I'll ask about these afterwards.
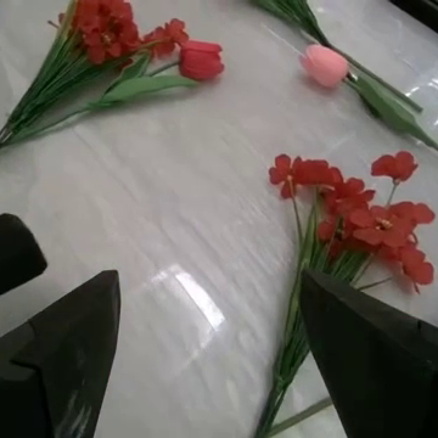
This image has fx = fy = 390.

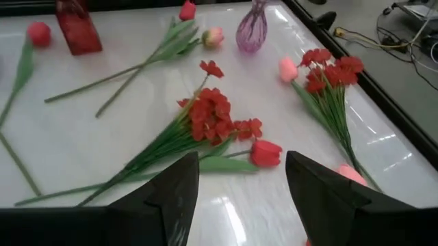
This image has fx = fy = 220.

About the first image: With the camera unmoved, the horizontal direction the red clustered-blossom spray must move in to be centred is left.
